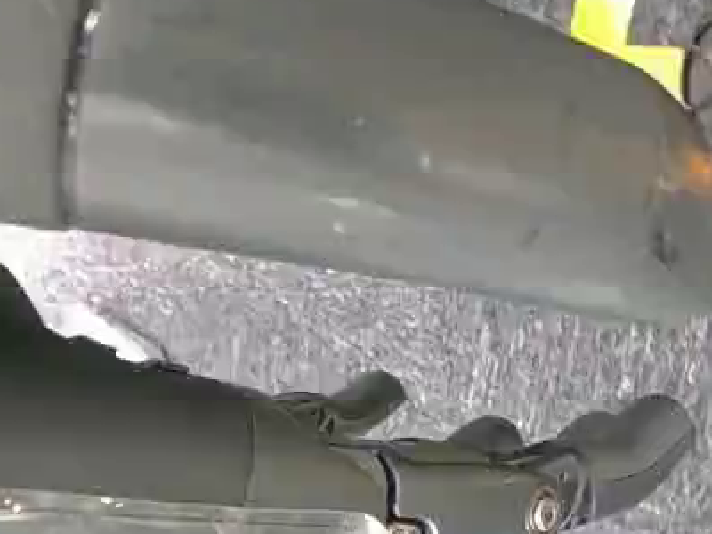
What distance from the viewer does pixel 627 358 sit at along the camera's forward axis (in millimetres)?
687

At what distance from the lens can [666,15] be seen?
0.660 m

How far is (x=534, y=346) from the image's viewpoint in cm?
76.1

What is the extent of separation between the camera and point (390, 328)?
904 mm

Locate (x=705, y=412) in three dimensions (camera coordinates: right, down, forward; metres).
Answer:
(0.302, 0.127, 0.631)

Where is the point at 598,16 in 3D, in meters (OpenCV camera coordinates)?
(0.234, -0.242, 0.708)

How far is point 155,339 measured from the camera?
4.146ft

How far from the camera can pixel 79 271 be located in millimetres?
1444

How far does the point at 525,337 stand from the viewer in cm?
76.8

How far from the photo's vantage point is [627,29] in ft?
2.259

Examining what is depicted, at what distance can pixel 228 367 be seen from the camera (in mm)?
1128

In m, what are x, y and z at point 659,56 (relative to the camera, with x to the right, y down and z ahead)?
(0.278, -0.194, 0.665)
